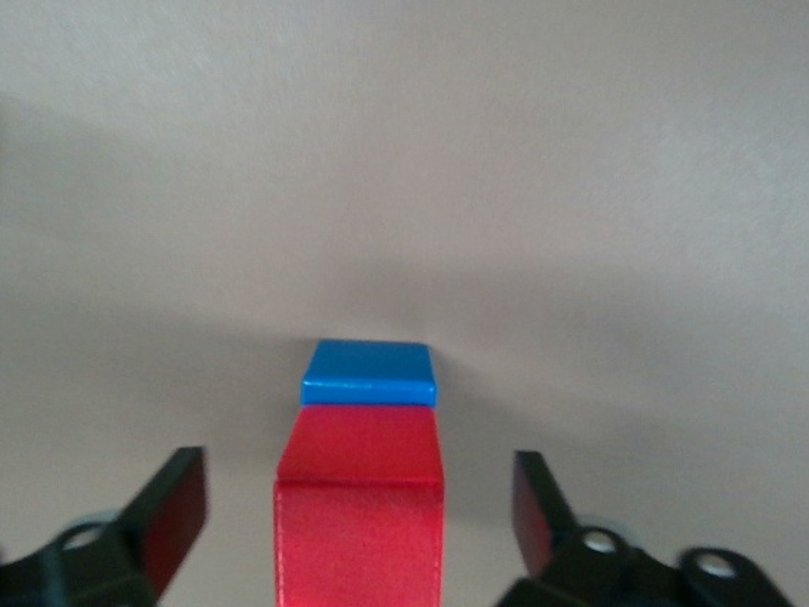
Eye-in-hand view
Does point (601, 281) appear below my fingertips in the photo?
No.
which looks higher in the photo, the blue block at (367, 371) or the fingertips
The blue block at (367, 371).
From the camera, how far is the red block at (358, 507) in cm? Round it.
15
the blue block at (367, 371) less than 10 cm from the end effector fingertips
Yes.
